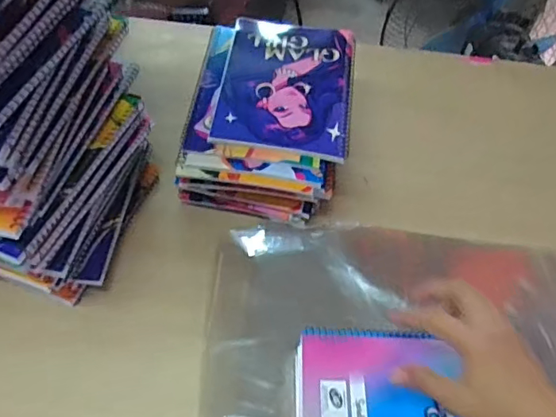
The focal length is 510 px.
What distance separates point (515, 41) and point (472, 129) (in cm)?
29.2

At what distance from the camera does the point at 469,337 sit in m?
0.373

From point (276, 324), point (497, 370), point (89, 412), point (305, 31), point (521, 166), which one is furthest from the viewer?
point (521, 166)

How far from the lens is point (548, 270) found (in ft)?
1.925

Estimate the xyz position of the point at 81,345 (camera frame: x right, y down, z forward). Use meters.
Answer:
(-0.205, 0.143, 0.533)

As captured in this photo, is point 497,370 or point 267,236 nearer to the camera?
point 497,370

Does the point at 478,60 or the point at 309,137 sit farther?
the point at 478,60

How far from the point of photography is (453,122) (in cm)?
82.0

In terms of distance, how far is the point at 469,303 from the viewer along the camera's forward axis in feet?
1.305

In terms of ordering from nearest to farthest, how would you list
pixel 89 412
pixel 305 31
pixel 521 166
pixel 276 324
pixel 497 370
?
pixel 497 370, pixel 89 412, pixel 276 324, pixel 305 31, pixel 521 166

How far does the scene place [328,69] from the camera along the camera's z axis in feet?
2.010

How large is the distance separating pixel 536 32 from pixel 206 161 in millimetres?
1872

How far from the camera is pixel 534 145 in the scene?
0.796 m

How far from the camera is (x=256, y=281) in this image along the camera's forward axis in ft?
1.919

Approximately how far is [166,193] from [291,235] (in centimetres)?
17.1

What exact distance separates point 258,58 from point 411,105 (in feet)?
1.032

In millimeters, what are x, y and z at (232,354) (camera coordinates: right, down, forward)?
(-47, 151, 531)

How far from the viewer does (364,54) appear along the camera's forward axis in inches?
32.34

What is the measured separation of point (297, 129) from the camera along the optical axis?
563 millimetres

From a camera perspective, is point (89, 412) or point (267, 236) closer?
point (89, 412)

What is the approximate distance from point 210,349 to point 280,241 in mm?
153

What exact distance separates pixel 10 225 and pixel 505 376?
15.19 inches

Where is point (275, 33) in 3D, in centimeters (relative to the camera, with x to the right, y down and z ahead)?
(-0.4, -22.2, 64.8)
